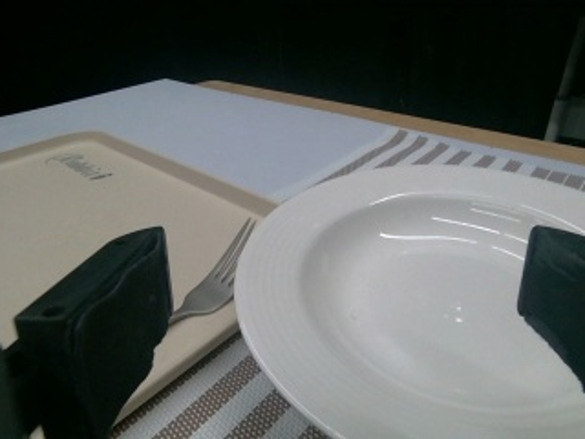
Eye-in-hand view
<question>If I drew a straight line from pixel <415, 85> to pixel <529, 209>, how long would it be in cm? No need to be exact. Digits only.</question>
<answer>161</answer>
<question>Not the pixel distance, the real one: how far is pixel <434, 374> from pixel <406, 269> in cm? No need to be exact. Digits only.</question>
<answer>7</answer>
<question>Depth-wise, pixel <434, 374> or pixel <529, 209>: which comes first?</question>
<answer>pixel <434, 374></answer>
<question>Which has the lower depth value, pixel <148, 72> or pixel <406, 269>?</question>
<answer>pixel <406, 269></answer>
<question>Can you tell how far pixel <415, 85> is from the camera in cm? No need to be exact. Digits only.</question>
<answer>168</answer>
<question>Distance of pixel <21, 202> from camera < 76cm? Return a boolean.</question>
<answer>True</answer>
<question>distance camera pixel <44, 255>
I need it in cm. No need to be exact. Digits only.</question>
<answer>27</answer>
<question>Quick check: how far is pixel <44, 255> from pixel <148, 72> in cm? No need to be exact. Digits only.</question>
<answer>68</answer>
